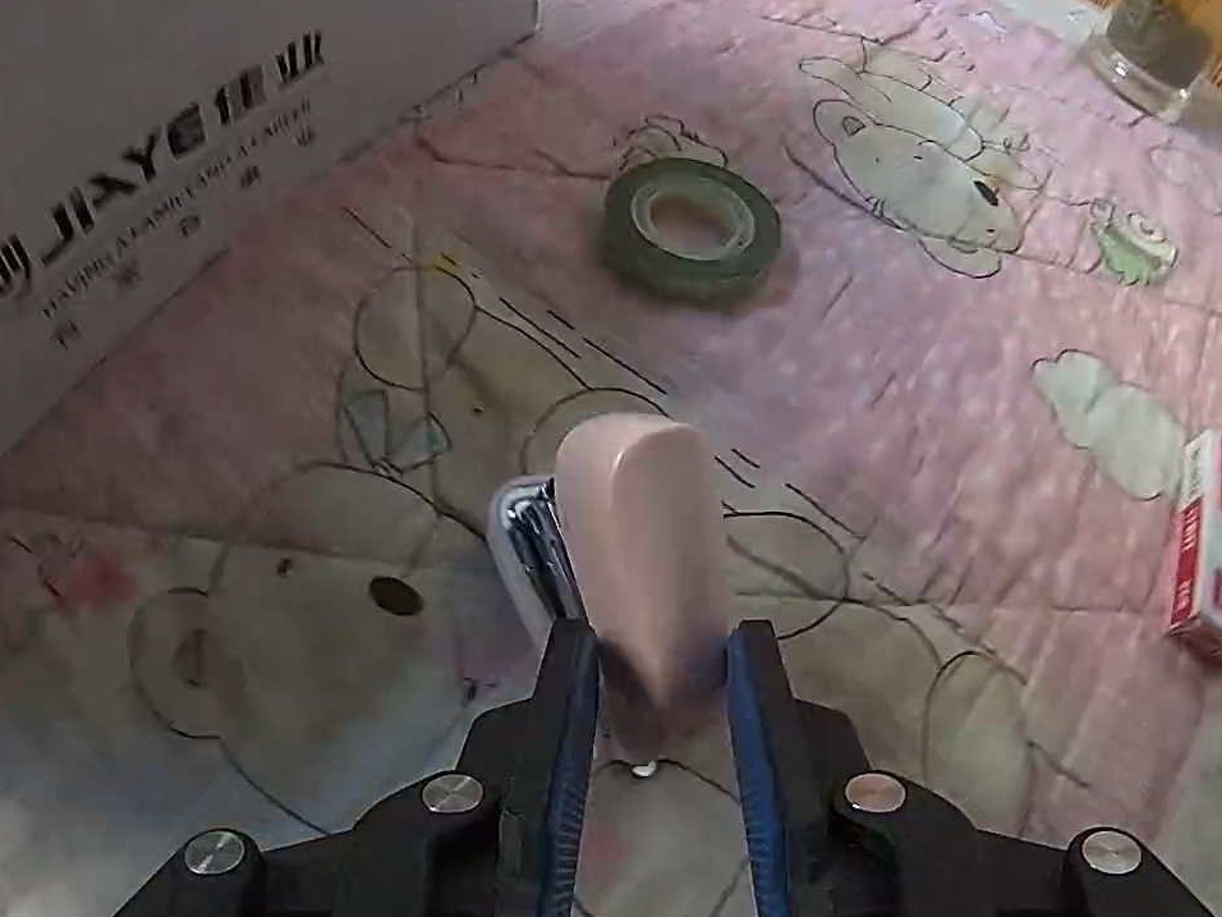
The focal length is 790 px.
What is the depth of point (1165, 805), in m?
0.145
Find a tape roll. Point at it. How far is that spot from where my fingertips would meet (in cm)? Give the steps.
Where the fingertips would meet: pixel (664, 655), depth ~ 12.9 cm
Tape roll: pixel (690, 228), depth ~ 20.8 cm
Forward = object depth - fingertip depth = 20.8 - 12.9 = 7.9 cm
Right of the fingertips ~ 0.8 cm
Down from the fingertips ~ -9.3 cm
Distance = sqrt(forward**2 + right**2 + down**2) = sqrt(7.9**2 + 0.8**2 + (-9.3)**2) = 12.2 cm
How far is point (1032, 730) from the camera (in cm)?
15.2
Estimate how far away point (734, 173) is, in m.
0.217
